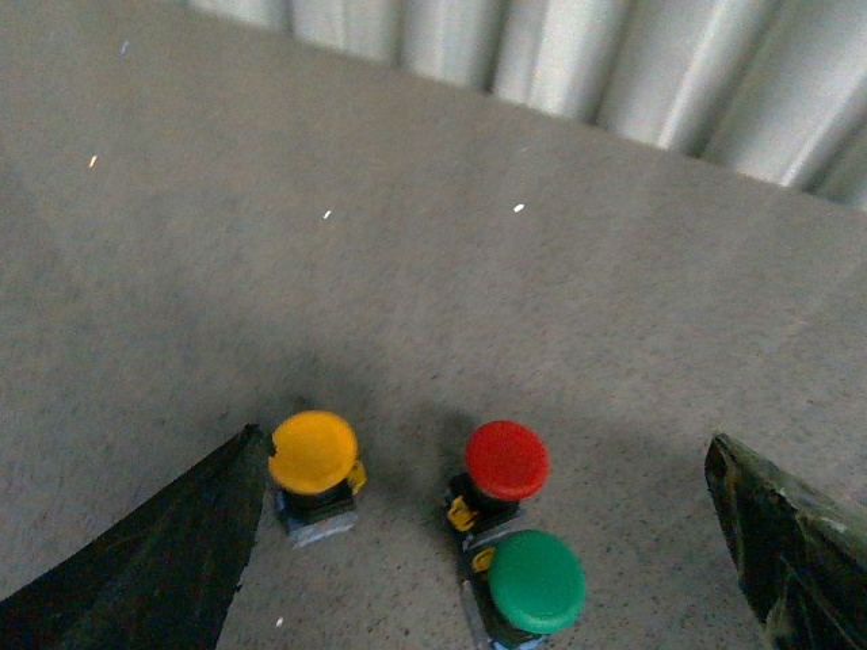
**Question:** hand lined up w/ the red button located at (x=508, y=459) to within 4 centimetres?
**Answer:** no

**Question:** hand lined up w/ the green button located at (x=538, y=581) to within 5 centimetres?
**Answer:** no

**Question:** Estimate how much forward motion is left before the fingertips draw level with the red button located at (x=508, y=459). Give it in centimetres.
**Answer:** about 9.8 centimetres

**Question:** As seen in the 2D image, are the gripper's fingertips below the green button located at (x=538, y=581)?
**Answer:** no

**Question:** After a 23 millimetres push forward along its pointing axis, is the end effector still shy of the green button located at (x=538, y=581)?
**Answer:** yes

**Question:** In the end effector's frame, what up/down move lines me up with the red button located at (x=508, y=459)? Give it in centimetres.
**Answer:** down by 9.5 centimetres

